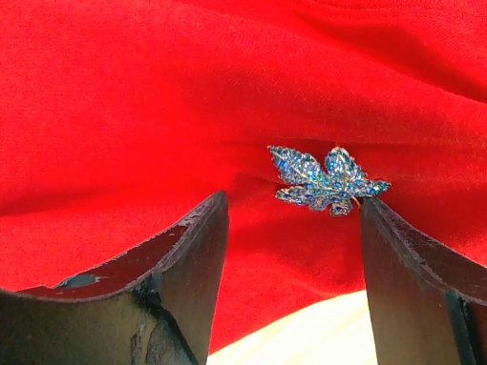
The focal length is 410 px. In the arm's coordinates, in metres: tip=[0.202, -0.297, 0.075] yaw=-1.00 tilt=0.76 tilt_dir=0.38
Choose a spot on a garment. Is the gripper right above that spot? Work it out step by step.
Garment: at (116, 53)
Going straight down, the gripper lands at: (288, 195)
Gap right in the picture ~ -0.064 m
Gap up in the picture ~ 0.053 m
Picture right, in the arm's axes = (cos(yaw), sin(yaw)) = (cos(-1.00), sin(-1.00)) = (0.540, -0.841)
Picture up, in the arm's axes = (-sin(yaw), cos(yaw)) = (0.841, 0.540)
Move = gap right * picture right + gap up * picture up = -0.064 * (0.540, -0.841) + 0.053 * (0.841, 0.540) = (0.010, 0.082) m
New position = tip + move = (0.202, -0.297) + (0.010, 0.082) = (0.212, -0.215) m
Length of the move = sqrt(0.010**2 + 0.082**2) = 0.083 m
Lined up (within 0.02 m)? 0.083 >= 0.02, so no
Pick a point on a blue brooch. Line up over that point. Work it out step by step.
Blue brooch: at (339, 185)
Going straight down, the gripper lands at: (288, 195)
Gap right in the picture ~ 0.014 m
Gap up in the picture ~ 0.007 m
Picture right, in the arm's axes = (cos(yaw), sin(yaw)) = (cos(-1.00), sin(-1.00)) = (0.540, -0.841)
Picture up, in the arm's axes = (-sin(yaw), cos(yaw)) = (0.841, 0.540)
Move = gap right * picture right + gap up * picture up = 0.014 * (0.540, -0.841) + 0.007 * (0.841, 0.540) = (0.013, -0.008) m
New position = tip + move = (0.202, -0.297) + (0.013, -0.008) = (0.215, -0.305) m
Length of the move = sqrt(0.013**2 + (-0.008)**2) = 0.015 m
Lined up before moving (within 0.02 m)? 0.015 < 0.02, so yes
